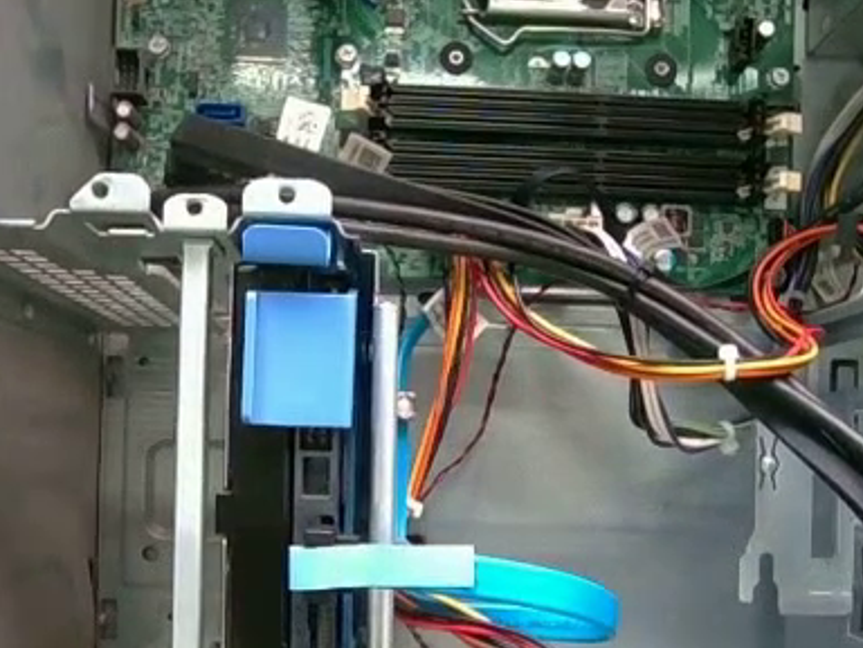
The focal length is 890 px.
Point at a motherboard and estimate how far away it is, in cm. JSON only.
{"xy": [576, 57], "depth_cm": 31.3}
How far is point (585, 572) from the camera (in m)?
0.334
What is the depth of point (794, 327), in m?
0.272
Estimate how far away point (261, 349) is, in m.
0.172
